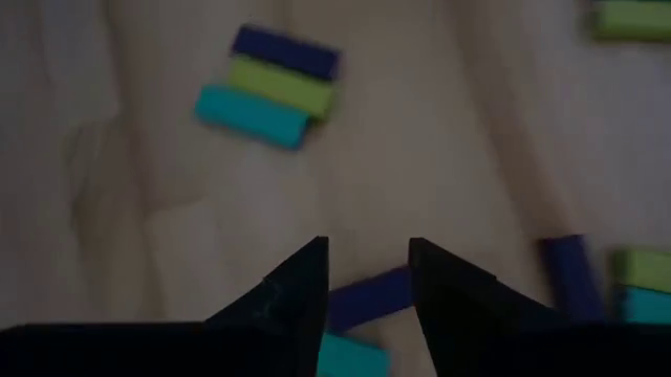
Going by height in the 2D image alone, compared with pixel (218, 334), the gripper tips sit higher.
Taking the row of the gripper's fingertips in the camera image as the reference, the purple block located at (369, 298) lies below it.
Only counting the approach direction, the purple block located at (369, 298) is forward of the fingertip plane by 3.0 inches.
